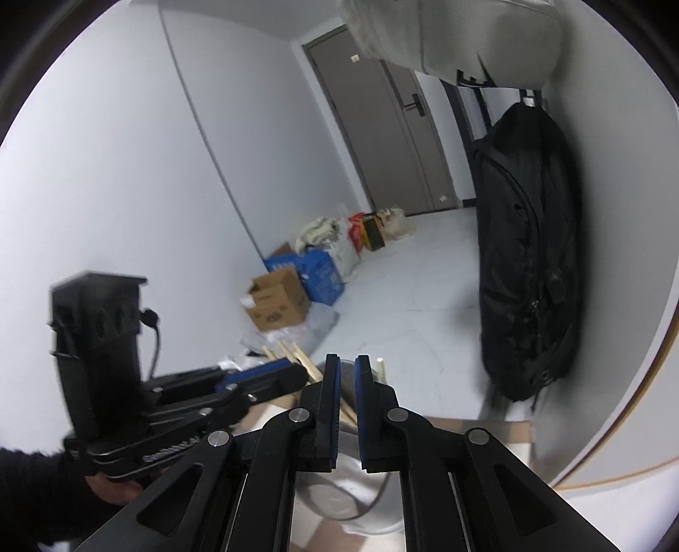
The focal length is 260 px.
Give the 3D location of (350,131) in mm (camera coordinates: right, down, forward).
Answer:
(33, -1538, 2108)

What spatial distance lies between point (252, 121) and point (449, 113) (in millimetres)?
1533

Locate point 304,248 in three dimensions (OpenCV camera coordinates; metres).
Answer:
(-0.244, -0.275, 1.494)

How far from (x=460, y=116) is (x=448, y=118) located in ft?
4.982

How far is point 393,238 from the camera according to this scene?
1974mm

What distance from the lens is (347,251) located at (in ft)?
5.394

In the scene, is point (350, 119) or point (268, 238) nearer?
point (268, 238)

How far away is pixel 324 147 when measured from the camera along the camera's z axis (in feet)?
6.624

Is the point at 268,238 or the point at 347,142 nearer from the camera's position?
the point at 268,238

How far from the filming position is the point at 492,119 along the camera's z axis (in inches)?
33.81

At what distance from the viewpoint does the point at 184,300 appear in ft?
3.283

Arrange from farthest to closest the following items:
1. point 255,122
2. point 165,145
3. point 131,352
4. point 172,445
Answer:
point 255,122 > point 165,145 > point 131,352 > point 172,445

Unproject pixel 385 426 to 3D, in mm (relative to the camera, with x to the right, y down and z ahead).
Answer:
(13, 43, 78)

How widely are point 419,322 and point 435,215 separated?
4.652 feet

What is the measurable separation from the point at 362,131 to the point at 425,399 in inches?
88.61

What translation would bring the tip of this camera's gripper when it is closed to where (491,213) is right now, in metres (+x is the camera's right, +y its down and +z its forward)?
(0.163, -0.129, 0.125)

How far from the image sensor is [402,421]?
77 millimetres

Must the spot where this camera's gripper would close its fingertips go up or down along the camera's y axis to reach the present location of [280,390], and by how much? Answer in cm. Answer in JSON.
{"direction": "down", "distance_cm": 2.2}

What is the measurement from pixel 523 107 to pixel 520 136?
0.067 meters

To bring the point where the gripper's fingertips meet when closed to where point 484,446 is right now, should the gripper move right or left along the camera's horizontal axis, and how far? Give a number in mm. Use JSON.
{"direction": "right", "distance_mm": 41}

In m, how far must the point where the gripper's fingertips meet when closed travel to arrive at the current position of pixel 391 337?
1.007

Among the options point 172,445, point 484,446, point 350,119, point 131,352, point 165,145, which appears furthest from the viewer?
point 350,119

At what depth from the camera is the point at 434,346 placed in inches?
38.06

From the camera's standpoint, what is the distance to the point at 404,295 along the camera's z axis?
4.356 feet

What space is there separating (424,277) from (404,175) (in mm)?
1279

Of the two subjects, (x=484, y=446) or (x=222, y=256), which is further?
(x=222, y=256)

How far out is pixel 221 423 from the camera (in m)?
0.109
